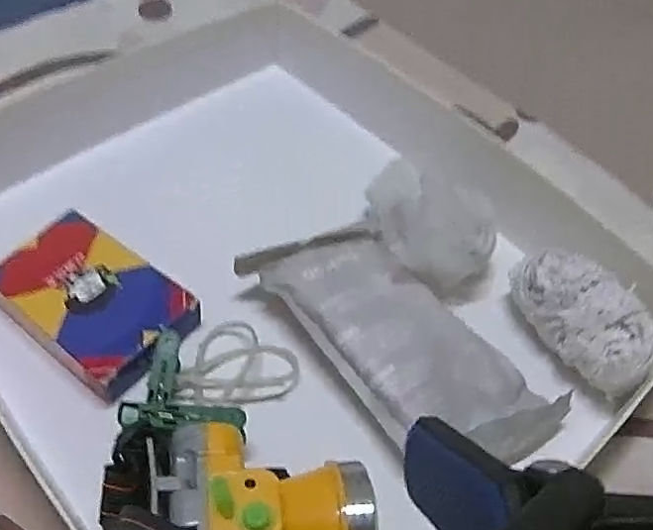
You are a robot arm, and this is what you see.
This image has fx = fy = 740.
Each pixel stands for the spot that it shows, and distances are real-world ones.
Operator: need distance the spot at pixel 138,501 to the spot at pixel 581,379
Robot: Approximately 215 millimetres
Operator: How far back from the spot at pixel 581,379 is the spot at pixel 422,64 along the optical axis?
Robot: Approximately 121 millimetres
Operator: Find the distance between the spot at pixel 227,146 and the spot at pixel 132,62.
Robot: Approximately 73 millimetres
